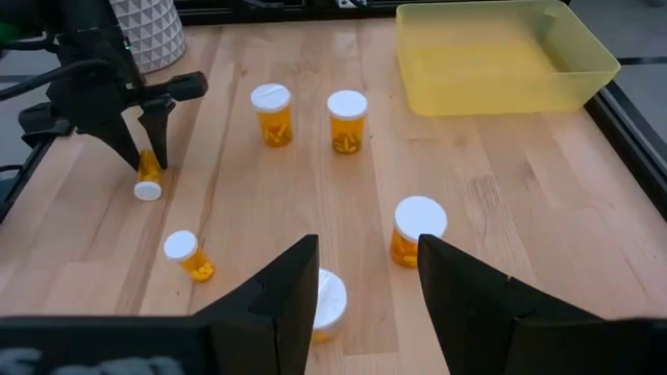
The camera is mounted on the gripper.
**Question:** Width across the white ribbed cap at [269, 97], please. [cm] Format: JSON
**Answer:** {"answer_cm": 4.6}

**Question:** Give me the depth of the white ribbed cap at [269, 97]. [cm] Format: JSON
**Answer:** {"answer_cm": 38.5}

